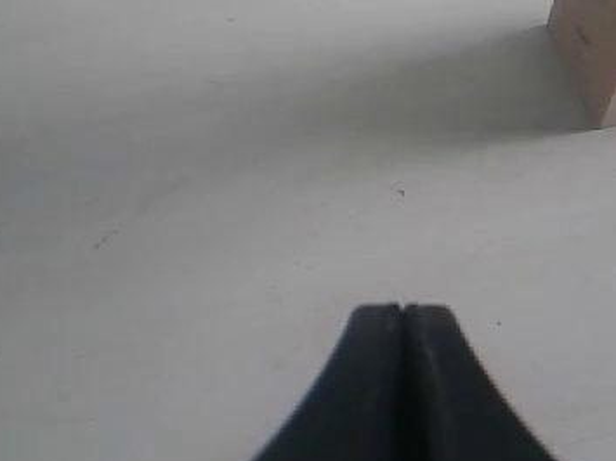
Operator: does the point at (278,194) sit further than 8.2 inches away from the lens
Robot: yes
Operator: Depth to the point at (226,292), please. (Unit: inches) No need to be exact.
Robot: 16 inches
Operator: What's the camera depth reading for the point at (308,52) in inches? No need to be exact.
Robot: 19 inches
